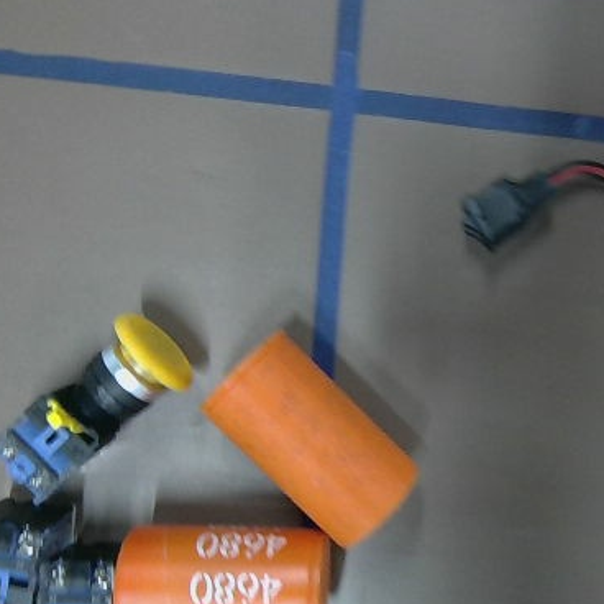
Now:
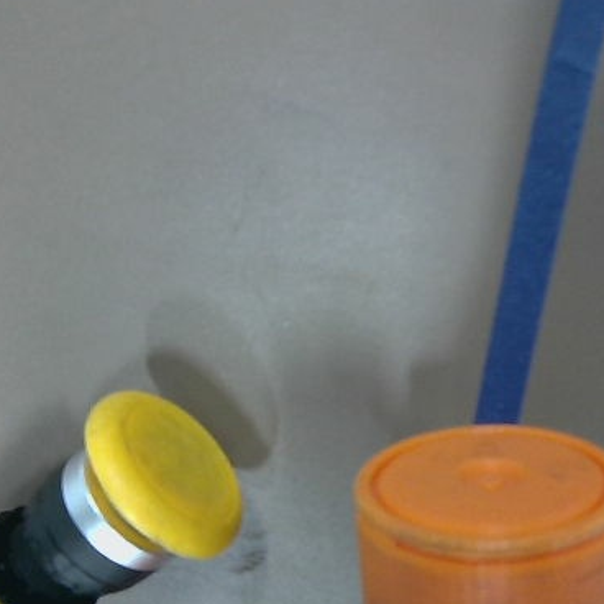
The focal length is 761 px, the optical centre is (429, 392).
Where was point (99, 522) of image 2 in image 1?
[121, 369]
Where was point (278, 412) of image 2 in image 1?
[209, 331]
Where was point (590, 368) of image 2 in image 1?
[370, 297]
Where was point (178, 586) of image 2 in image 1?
[159, 437]
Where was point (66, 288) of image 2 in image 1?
[97, 271]
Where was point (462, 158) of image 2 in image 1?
[292, 194]
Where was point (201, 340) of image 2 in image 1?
[167, 294]
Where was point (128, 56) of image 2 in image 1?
[128, 156]
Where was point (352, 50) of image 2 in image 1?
[235, 147]
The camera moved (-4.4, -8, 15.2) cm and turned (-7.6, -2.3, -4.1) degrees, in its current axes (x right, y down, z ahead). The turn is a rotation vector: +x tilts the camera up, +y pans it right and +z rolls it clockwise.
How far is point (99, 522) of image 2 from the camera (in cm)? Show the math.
Same point in image 1: (121, 369)
Lens distortion: small
Corrected for the turn = (121, 369) rotated by (7.6, 2.3, 4.1) degrees = (158, 247)
Disparity in y = 247 - 522 = -275 px
Pixels from centre = 247 - 392 = -145 px
Depth = (focal length · move down - pixels from centre · move ahead) / disparity = (761 · (-8) - (-145) · 15.2) / (-275) = (-6088 - (-2204)) / (-275) = -3884 / (-275) = 14.1 cm
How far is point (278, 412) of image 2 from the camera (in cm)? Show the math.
Same point in image 1: (209, 331)
Lens distortion: small
Corrected for the turn = (209, 331) rotated by (7.6, 2.3, 4.1) degrees = (246, 214)
Disparity in y = 214 - 412 = -198 px
Pixels from centre = 214 - 392 = -178 px
Depth = (focal length · move down - pixels from centre · move ahead) / disparity = (761 · (-8) - (-178) · 15.2) / (-198) = (-6088 - (-2705.6)) / (-198) = -3382.4 / (-198) = 17.1 cm
